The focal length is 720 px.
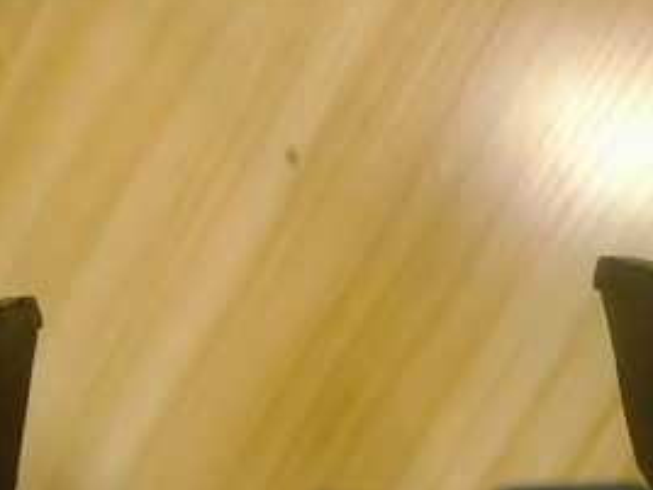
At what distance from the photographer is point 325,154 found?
22.4 centimetres

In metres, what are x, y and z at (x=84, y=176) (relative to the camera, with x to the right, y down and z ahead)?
(-0.075, -0.021, 0.228)

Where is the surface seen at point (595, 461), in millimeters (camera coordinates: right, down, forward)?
(80, 64, 209)

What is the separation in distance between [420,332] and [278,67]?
0.298 feet

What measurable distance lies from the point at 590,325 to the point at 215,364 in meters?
0.11

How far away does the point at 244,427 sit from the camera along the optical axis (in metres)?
0.22

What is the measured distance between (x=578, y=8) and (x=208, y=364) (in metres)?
0.15

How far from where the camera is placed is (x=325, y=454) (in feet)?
0.70

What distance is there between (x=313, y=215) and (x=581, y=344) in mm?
89

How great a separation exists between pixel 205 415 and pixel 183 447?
0.01 metres

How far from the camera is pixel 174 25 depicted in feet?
0.76

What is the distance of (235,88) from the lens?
0.23 meters

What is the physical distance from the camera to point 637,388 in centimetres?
10.6

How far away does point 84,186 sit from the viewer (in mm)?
228

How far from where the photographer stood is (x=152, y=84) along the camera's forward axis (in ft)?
0.76

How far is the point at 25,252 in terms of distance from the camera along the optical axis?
0.23 metres

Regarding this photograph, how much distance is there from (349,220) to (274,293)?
3.2 centimetres

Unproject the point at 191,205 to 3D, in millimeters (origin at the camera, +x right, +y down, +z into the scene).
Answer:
(-42, -12, 225)
